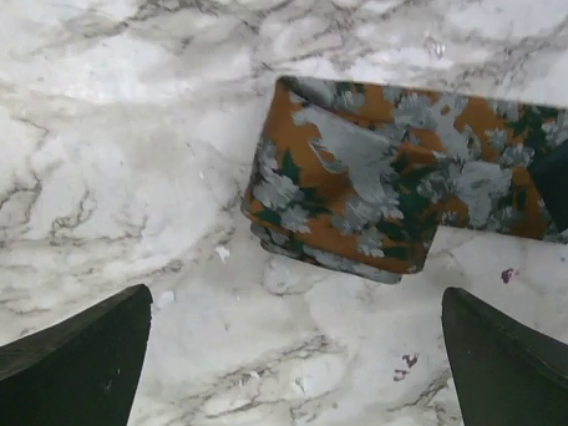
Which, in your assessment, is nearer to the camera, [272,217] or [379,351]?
[272,217]

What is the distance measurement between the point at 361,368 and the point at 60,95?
0.224m

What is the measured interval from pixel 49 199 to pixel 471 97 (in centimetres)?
23.2

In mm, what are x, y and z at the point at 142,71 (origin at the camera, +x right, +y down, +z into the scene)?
(-71, -71, 255)

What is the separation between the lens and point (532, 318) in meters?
0.295

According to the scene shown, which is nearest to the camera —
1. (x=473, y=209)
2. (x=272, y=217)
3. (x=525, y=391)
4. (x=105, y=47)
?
(x=525, y=391)

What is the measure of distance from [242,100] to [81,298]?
0.454 ft

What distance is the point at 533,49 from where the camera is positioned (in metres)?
0.267

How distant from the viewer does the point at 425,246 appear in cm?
22.6

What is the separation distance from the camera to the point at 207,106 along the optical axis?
260 millimetres

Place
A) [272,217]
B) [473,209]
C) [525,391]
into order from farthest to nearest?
[473,209]
[272,217]
[525,391]

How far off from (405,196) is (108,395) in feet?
0.476

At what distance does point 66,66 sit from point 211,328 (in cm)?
15.6

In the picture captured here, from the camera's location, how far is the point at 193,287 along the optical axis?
27.6 cm

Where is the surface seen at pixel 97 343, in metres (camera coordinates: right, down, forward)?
(-0.043, 0.030, 0.114)

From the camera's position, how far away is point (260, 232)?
0.809 ft

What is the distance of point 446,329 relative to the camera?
141 millimetres

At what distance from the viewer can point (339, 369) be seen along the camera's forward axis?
0.291 meters

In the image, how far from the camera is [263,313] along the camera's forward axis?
28.1cm

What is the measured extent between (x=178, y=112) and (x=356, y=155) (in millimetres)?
103

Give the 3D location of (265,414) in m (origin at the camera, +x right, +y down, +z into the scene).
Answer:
(-0.011, 0.122, 0.293)
